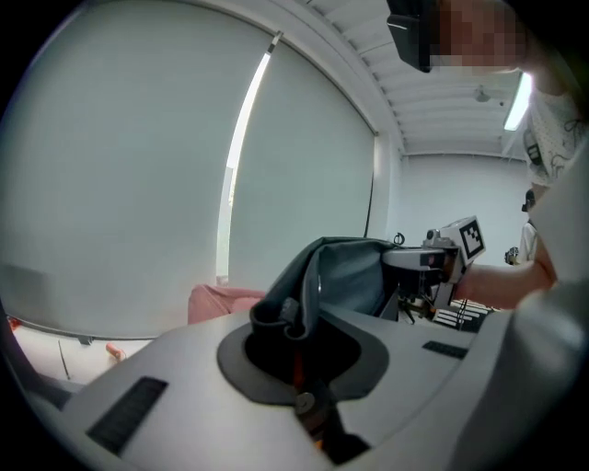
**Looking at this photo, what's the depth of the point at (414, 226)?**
210 centimetres

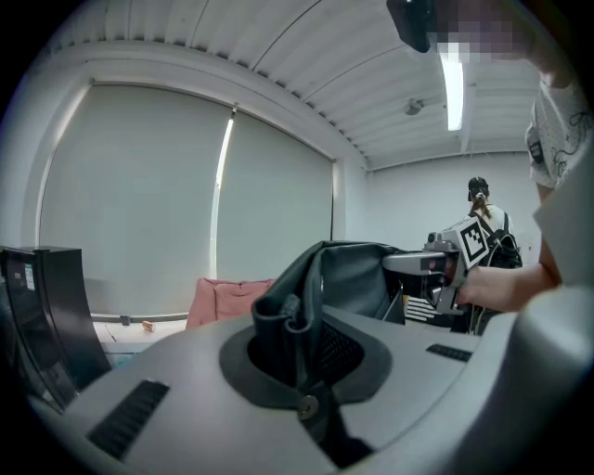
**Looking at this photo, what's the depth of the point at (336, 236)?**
228 centimetres

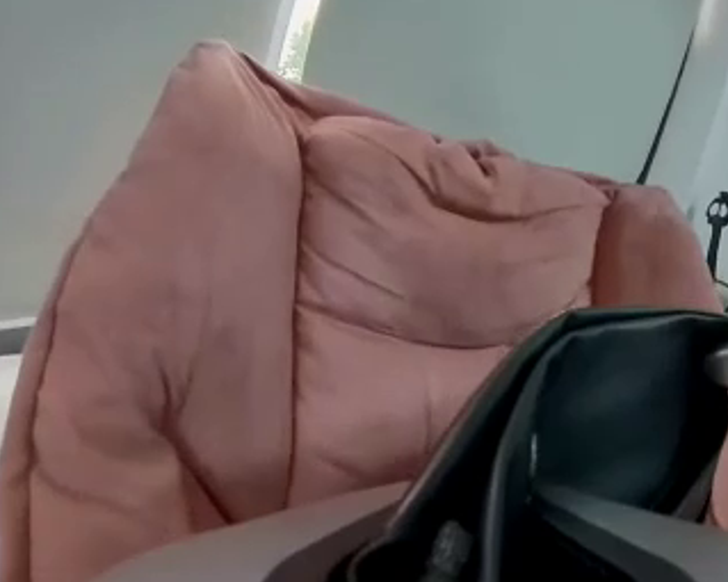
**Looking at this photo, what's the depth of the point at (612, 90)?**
91 centimetres

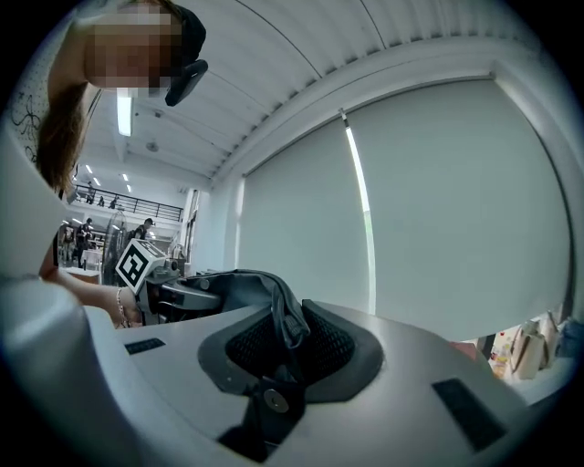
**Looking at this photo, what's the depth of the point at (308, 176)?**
131 centimetres

